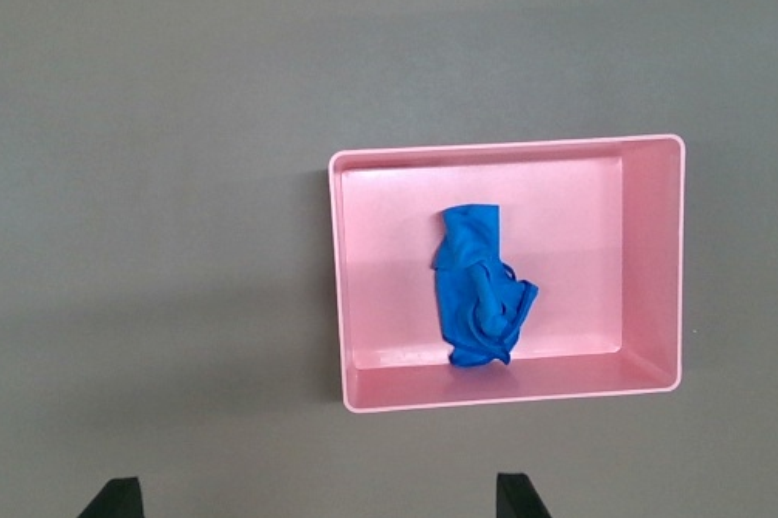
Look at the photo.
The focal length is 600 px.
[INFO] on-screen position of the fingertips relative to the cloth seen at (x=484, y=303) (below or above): below
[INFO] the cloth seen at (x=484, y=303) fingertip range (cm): 43
